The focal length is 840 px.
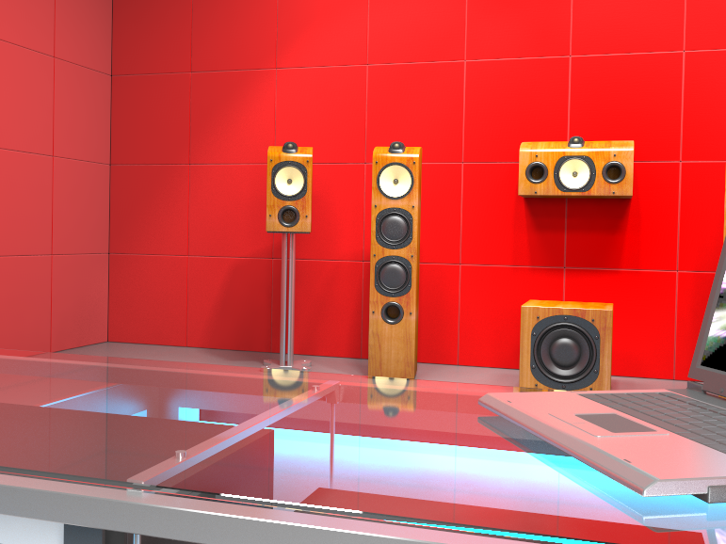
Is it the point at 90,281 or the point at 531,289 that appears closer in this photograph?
the point at 531,289

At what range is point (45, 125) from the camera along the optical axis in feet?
13.6

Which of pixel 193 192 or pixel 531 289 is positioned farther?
pixel 193 192

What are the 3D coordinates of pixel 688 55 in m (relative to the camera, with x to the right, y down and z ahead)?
(1.47, -0.98, 3.78)

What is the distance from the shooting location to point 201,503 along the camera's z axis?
2.14 ft

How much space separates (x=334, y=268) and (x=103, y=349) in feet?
4.29

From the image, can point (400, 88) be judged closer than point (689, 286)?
No

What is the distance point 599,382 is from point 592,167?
97cm

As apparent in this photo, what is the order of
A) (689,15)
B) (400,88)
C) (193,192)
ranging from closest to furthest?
(689,15) → (400,88) → (193,192)

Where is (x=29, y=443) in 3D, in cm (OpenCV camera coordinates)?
(-30, 16, 76)

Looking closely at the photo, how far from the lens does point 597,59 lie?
3.89 m

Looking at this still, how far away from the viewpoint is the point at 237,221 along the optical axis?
446 cm

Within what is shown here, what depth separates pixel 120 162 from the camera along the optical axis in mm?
4657

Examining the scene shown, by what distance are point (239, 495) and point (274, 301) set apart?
12.5 feet

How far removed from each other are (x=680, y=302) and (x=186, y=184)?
2.59 metres

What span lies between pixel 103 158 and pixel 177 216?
0.54 m

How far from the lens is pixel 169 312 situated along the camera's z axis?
4596mm

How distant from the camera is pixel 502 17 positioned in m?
4.01

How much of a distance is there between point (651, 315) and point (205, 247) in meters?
2.30

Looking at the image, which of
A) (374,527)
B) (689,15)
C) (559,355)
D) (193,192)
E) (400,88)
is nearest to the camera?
(374,527)

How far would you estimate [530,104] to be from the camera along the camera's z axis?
399cm

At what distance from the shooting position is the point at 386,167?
11.9 ft

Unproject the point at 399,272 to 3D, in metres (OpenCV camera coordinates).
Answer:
(0.16, 0.00, 3.64)
